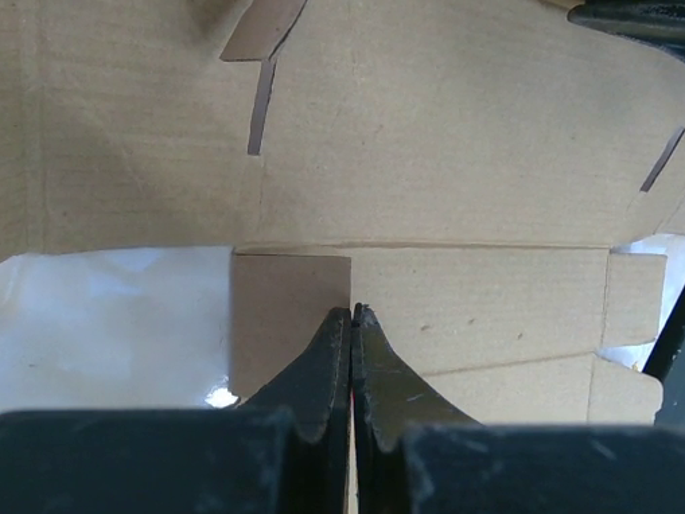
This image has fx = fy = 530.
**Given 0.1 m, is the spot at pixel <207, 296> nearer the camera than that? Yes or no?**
no

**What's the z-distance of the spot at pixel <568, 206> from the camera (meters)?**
roughly 0.221 m

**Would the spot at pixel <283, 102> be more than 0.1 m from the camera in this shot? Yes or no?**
yes

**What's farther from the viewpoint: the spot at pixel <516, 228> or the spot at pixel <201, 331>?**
the spot at pixel <516, 228>

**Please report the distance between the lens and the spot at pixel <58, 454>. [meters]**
roughly 0.033 m

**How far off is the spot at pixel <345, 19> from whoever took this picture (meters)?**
roughly 0.152 m

